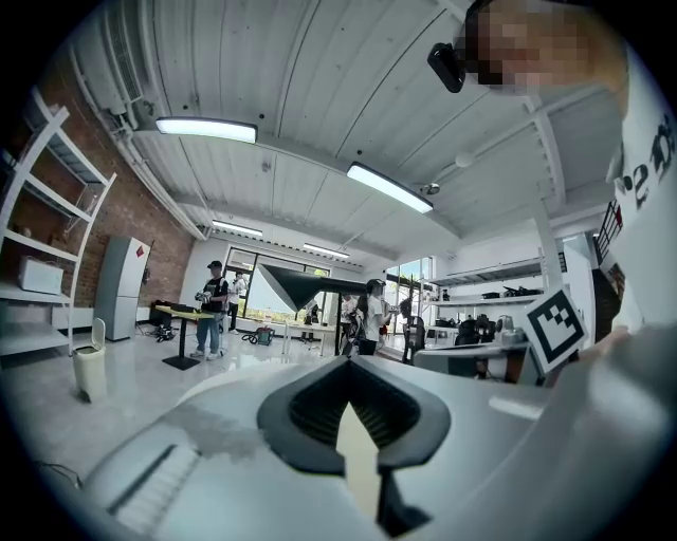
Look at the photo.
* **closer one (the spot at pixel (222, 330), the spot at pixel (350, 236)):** spot at pixel (222, 330)
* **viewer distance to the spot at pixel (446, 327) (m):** 2.1
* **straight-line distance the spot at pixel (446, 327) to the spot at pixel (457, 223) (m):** 1.7
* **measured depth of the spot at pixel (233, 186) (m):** 2.1
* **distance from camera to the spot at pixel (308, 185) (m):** 2.0
